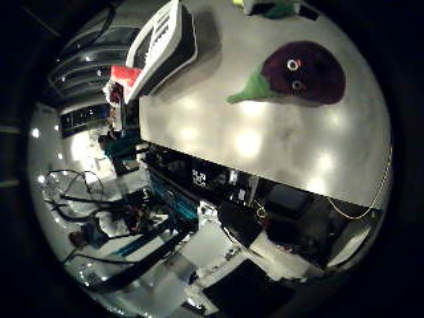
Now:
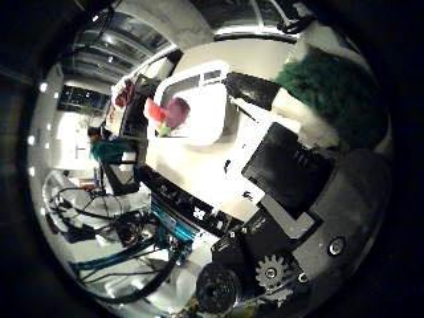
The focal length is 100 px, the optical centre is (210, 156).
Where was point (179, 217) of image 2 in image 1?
[177, 190]
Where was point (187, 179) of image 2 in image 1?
[176, 135]
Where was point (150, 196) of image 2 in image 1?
[147, 171]
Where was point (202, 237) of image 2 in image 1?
[205, 212]
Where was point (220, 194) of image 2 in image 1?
[220, 138]
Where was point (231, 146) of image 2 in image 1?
[216, 62]
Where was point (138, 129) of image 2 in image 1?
hidden
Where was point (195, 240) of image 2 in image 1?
[199, 217]
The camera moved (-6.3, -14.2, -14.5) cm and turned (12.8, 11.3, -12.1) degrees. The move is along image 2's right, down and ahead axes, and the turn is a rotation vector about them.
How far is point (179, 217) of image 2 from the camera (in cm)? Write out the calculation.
Match in image 1: (177, 190)
Lens distortion: too large to triangulate
Depth: about 41.3 cm
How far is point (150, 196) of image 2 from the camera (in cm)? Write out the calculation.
Match in image 1: (147, 171)
Lens distortion: too large to triangulate
Depth: about 50.3 cm
